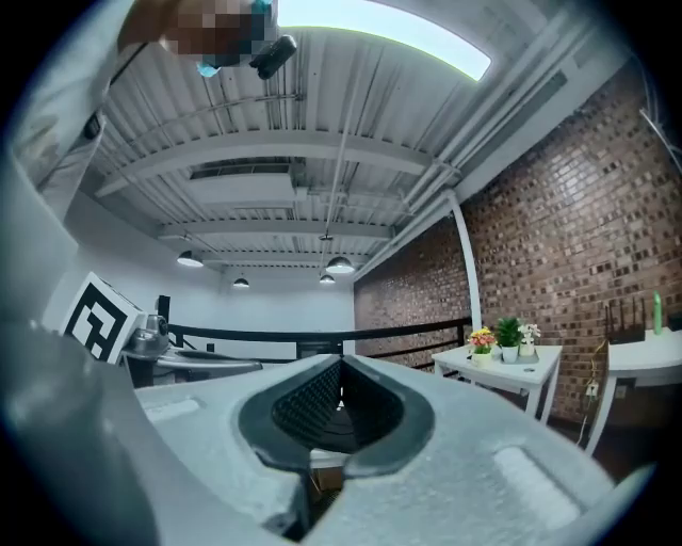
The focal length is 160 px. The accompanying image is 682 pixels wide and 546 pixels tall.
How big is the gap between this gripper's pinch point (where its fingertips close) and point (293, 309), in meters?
5.579

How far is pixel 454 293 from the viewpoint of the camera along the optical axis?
74.09 inches

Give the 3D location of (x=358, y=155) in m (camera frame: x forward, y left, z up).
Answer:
(1.452, -0.165, 1.251)

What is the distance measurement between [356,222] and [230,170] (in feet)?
8.243

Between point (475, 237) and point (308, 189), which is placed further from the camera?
point (308, 189)

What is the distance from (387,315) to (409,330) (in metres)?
2.550

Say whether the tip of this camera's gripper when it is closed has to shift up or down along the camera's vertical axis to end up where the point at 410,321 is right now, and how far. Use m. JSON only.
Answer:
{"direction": "down", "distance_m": 0.830}

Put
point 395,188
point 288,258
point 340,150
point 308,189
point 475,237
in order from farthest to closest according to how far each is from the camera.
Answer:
point 288,258 > point 395,188 > point 308,189 > point 475,237 > point 340,150

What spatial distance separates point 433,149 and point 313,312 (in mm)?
5258

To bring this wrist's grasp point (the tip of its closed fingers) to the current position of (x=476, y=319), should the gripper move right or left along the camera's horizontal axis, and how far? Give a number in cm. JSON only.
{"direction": "right", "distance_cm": 140.7}

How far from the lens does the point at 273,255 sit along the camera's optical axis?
480.2 centimetres

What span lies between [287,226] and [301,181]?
119.6 centimetres

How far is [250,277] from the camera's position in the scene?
538.0 centimetres

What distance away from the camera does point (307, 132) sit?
136.4 centimetres

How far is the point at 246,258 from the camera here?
4.578m

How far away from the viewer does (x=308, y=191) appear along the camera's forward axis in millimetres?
2022

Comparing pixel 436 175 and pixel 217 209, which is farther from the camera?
pixel 217 209

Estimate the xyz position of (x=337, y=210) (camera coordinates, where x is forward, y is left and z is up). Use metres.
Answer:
(2.960, 0.104, 1.235)

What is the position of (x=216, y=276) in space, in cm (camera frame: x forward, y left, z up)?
(511.7, 468.1, -6.0)

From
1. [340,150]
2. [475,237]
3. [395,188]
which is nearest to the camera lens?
[340,150]

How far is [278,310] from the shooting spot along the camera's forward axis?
520.7 cm

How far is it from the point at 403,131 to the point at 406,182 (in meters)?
0.887

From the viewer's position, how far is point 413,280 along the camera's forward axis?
9.261ft

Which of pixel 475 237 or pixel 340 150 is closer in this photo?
pixel 340 150

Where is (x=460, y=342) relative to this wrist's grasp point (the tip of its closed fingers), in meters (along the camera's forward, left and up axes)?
(1.365, -1.311, -0.695)

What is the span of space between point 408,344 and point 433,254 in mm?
1761

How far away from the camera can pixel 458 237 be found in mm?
1803
